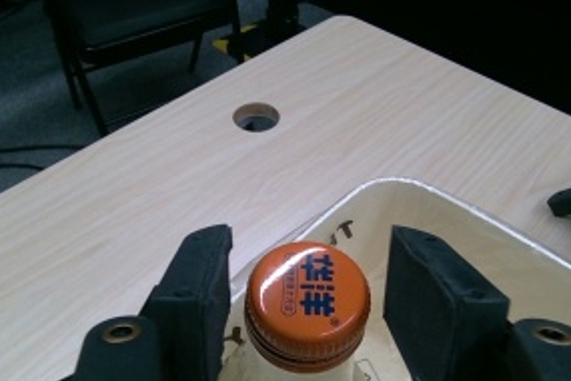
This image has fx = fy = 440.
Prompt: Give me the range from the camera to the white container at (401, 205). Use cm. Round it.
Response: 22 centimetres

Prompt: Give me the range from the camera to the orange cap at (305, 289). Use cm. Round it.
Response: 9 centimetres

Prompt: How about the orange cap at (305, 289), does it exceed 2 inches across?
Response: Nope

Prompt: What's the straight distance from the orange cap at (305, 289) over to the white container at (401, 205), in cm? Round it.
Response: 14 centimetres

